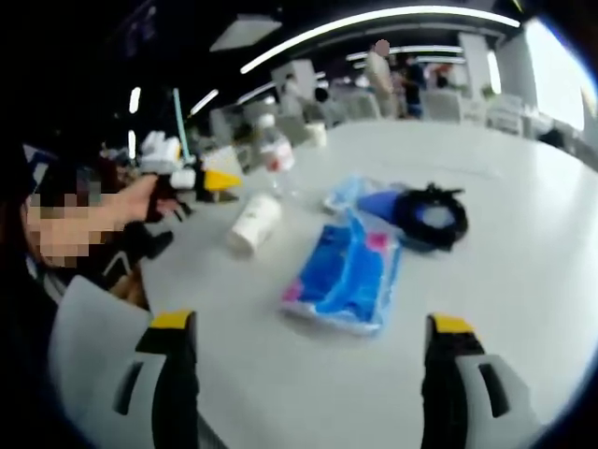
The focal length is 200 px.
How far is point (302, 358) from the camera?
15.4 cm

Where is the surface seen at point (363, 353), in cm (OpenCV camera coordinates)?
(4.9, 11.0, 14.4)

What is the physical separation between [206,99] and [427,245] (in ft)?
18.142

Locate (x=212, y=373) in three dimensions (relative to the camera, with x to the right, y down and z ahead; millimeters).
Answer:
(-102, 157, 152)

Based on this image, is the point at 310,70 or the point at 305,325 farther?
the point at 310,70

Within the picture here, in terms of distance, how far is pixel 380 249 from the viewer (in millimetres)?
218

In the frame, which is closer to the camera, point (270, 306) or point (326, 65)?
point (270, 306)

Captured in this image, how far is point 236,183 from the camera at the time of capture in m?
0.261

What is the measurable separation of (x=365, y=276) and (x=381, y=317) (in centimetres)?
4.8

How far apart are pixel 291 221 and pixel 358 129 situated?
685 millimetres

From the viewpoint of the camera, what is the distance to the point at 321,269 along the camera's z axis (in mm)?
217

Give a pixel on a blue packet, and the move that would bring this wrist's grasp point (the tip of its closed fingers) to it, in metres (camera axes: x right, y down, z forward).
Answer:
(346, 272), offset (0.026, -0.012, 0.058)

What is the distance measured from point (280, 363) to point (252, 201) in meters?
0.230

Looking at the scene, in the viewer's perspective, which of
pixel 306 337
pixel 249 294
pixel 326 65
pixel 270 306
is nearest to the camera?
pixel 306 337

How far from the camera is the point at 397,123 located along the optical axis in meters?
0.788

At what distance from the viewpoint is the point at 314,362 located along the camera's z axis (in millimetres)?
149

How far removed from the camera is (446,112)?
136.5 centimetres

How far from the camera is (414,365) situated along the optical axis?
118 mm
